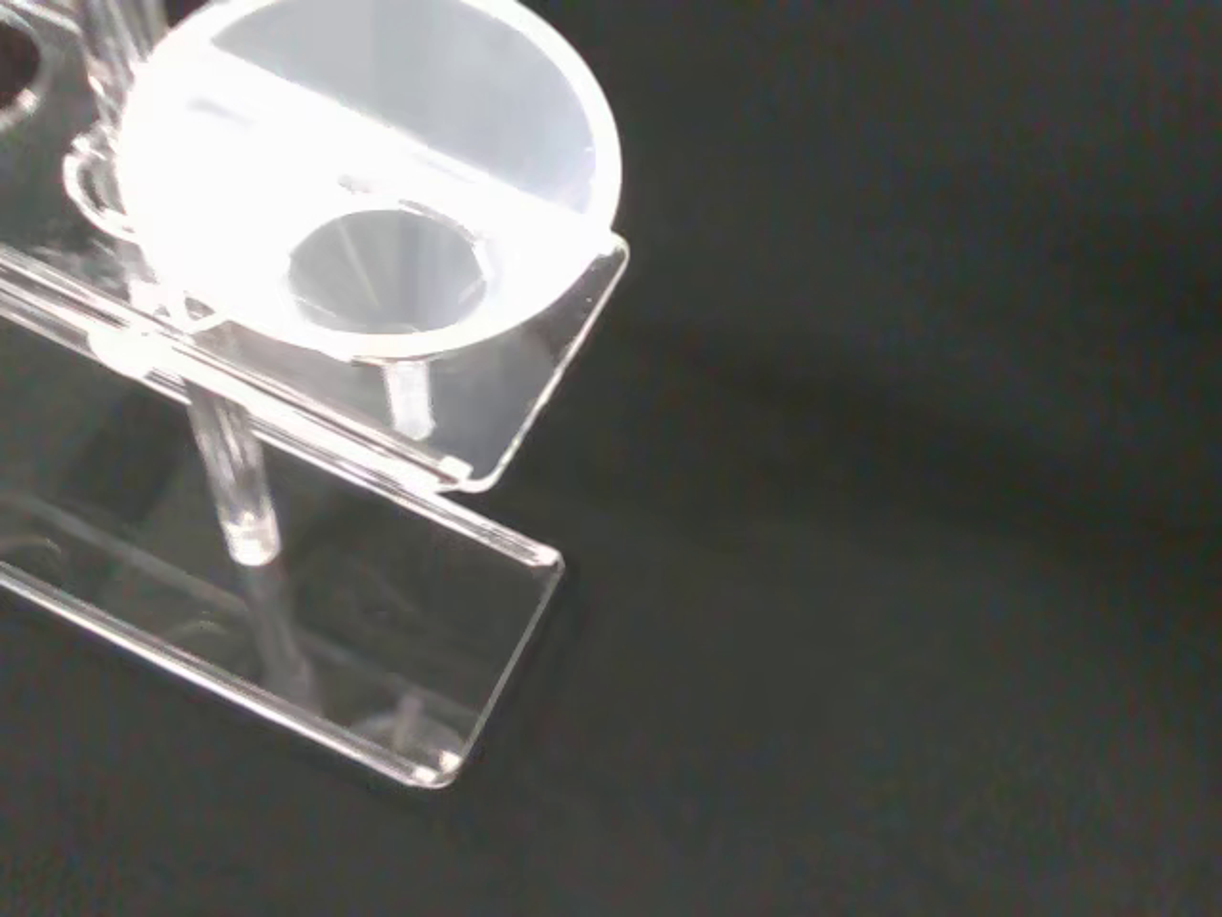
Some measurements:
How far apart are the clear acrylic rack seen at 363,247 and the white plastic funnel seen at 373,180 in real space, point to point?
1.6 centimeters

